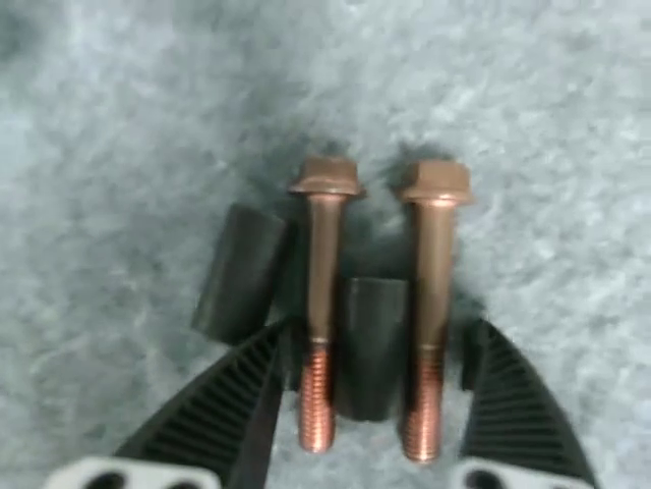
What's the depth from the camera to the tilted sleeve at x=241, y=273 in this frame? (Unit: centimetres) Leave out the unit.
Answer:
11.2
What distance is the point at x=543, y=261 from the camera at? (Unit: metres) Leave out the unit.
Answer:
0.117
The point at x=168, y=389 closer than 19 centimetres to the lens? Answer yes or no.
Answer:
Yes.
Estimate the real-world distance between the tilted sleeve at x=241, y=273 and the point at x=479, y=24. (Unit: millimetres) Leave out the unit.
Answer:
90
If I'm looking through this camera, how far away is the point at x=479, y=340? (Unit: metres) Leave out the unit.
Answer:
0.104
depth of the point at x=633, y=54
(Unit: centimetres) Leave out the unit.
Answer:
11.9
